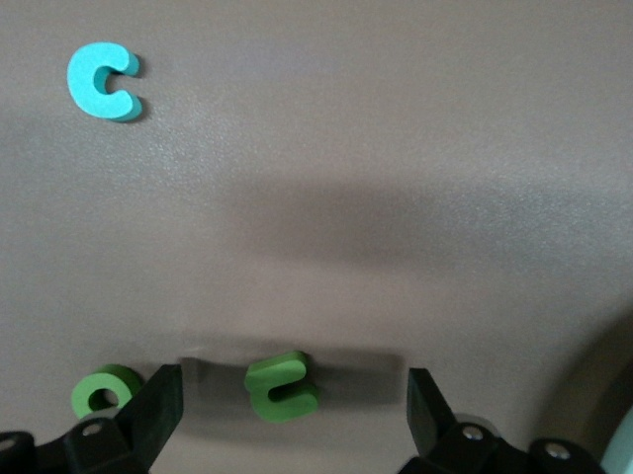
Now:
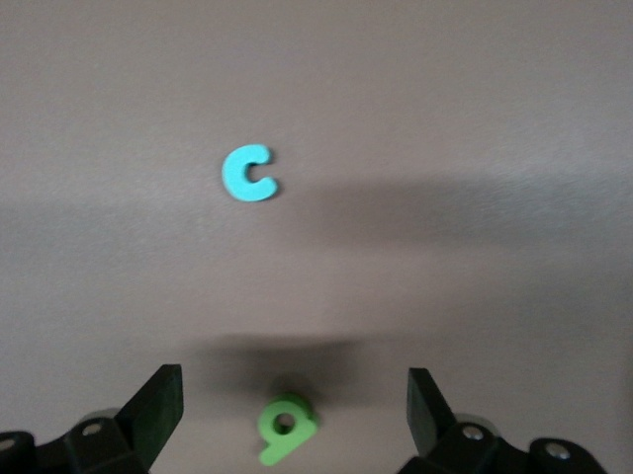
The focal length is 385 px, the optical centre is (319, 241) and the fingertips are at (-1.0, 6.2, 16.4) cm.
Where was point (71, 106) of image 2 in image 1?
out of view
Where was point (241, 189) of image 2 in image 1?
[89, 98]
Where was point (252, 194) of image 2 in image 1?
[103, 108]
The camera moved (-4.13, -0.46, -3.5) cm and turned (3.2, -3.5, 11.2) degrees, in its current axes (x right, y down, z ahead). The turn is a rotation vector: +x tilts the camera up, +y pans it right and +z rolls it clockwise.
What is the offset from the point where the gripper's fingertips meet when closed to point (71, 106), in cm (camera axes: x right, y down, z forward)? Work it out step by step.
Match in image 1: out of view, so can't triangulate
Estimated depth: about 17.5 cm
Right of the camera = (x - centre x) * depth / focal length = (71 - 319) * 17.5 / 385 = -11.3 cm
Down from the camera = (y - centre y) * depth / focal length = (106 - 241) * 17.5 / 385 = -6.1 cm
Offset = (right, down, depth) - fingertips = (-11.3, -6.1, 17.5) - (-1.0, 6.2, 16.4) = (-10.3, -12.3, 1.1) cm
Is that point where the fingertips would close? no
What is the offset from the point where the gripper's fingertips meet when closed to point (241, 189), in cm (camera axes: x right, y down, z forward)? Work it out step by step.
Match in image 1: (89, 98)
Lens distortion: small
With the camera's turn undone = (89, 98) rotated by (-3.2, 3.5, -11.2) degrees = (103, 169)
Disparity in x = 103 - 241 = -138 px
Pixels from centre = 103 - 319 = -216 px
Depth = (focal length * move right - pixels from centre * move ahead) / disparity = (385 * (-4.13) - (-216) * (-3.5)) / (-138) = (-1590.05 - 756) / (-138) = -2346.05 / (-138) = 17.0 cm
Right of the camera = (x - centre x) * depth / focal length = (241 - 319) * 17.0 / 385 = -3.4 cm
Down from the camera = (y - centre y) * depth / focal length = (189 - 241) * 17.0 / 385 = -2.3 cm
Offset = (right, down, depth) - fingertips = (-3.4, -2.3, 17.0) - (-1.0, 6.2, 16.4) = (-2.4, -8.5, 0.6) cm
Is that point where the fingertips would close? no
